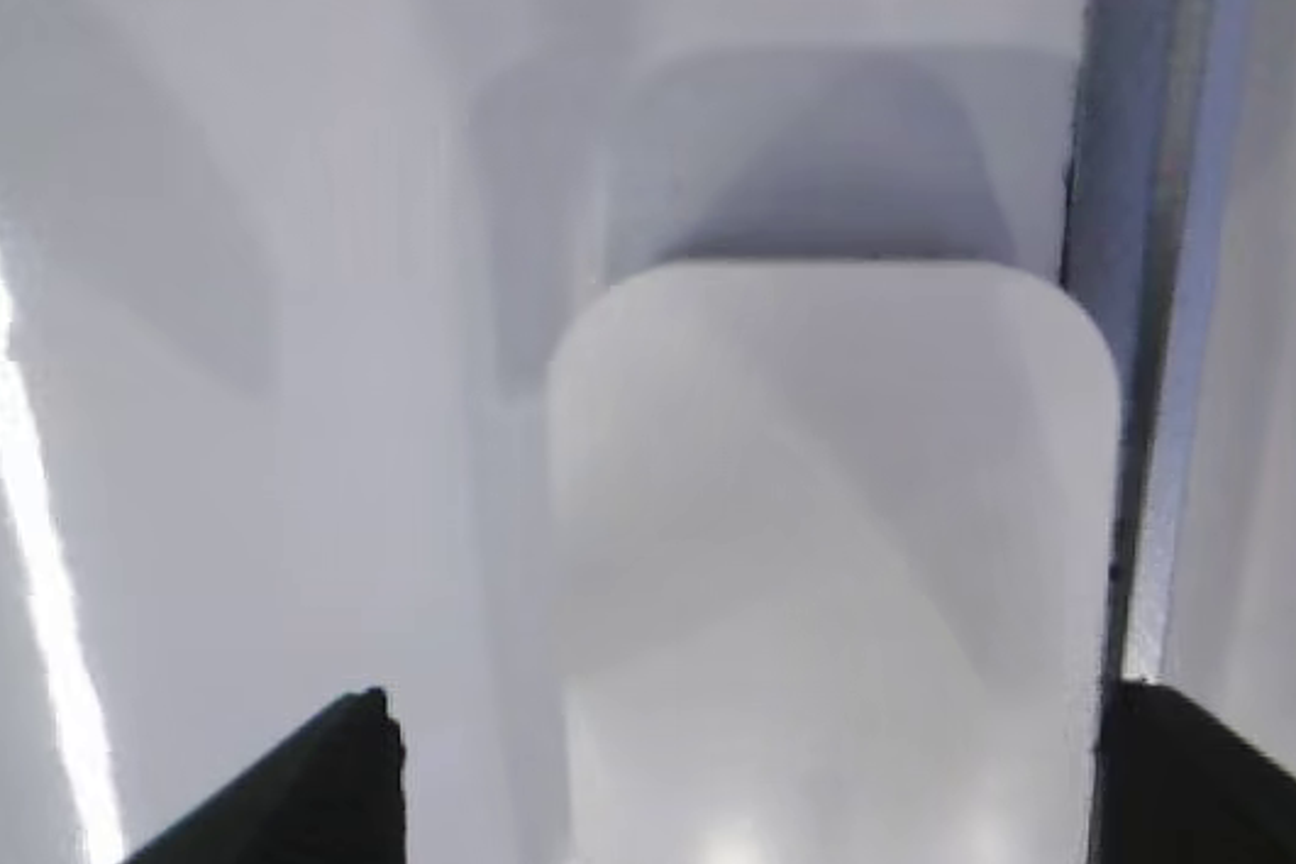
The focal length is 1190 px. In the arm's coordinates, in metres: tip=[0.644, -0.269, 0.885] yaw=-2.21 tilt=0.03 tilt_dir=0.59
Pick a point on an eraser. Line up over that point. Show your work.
Eraser: pixel (826, 704)
Where the gripper would land: (749, 596)
Gap right in the picture ≈ 0.011 m
Gap up in the picture ≈ -0.016 m
Picture right, in the arm's axes = (cos(yaw), sin(yaw)) = (cos(-2.21), sin(-2.21)) = (-0.597, -0.803)
Picture up, in the arm's axes = (-sin(yaw), cos(yaw)) = (0.803, -0.597)
Move = gap right * picture right + gap up * picture up = 0.011 * (-0.597, -0.803) + (-0.016) * (0.803, -0.597) = (-0.019, 0.001) m
Target = tip + move = (0.644, -0.269) + (-0.019, 0.001) = (0.625, -0.268) m
Length of the move = sqrt((-0.019)^2 + 0.001^2) = 0.019 m
Already lined up (within 0.02 m)? 0.019 < 0.02, so yes
